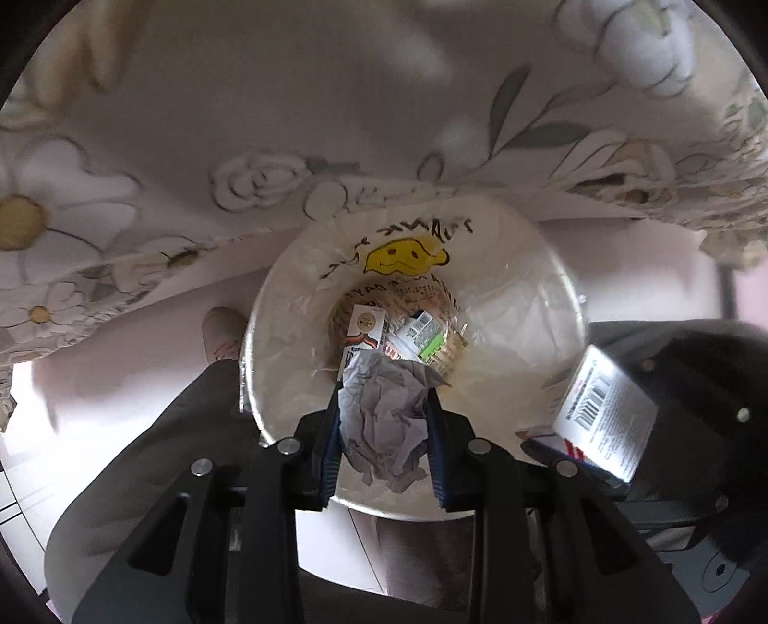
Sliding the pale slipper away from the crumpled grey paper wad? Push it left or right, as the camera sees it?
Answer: left
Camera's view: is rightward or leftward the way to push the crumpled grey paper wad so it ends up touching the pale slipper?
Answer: leftward
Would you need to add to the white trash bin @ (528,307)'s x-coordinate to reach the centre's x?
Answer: no
